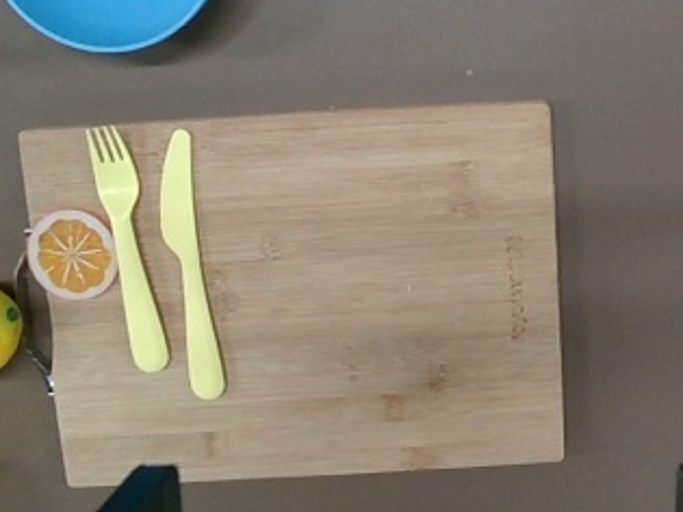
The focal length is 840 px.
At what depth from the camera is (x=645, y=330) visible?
0.54m

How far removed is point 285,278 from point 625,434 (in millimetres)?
249

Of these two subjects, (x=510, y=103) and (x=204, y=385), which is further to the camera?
(x=204, y=385)

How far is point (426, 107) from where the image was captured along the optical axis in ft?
1.72

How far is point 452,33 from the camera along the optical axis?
0.51m

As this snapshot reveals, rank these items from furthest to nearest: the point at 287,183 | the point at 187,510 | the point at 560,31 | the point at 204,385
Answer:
the point at 187,510, the point at 204,385, the point at 287,183, the point at 560,31

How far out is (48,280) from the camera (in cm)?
57.0

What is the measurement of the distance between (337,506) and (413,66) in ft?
0.99

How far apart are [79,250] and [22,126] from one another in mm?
87

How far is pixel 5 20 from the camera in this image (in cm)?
55.1

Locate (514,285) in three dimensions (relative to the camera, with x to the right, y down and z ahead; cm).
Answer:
(11.0, 1.9, 52.9)

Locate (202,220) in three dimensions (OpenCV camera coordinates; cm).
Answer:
(-8.5, -2.4, 54.9)

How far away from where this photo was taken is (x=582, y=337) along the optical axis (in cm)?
54.5

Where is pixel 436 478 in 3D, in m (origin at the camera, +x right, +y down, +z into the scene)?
(0.066, 0.149, 0.583)

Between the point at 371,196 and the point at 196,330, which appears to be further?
the point at 196,330

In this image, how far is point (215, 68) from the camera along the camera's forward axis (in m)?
0.54

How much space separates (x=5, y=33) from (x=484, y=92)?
0.990 feet

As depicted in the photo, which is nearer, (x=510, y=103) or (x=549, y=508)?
(x=510, y=103)

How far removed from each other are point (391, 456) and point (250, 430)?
93 millimetres

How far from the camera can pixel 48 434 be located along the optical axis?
0.61 meters

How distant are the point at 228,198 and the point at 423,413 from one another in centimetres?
18.6

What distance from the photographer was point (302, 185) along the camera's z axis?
534mm

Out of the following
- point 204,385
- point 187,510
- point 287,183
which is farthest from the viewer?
point 187,510
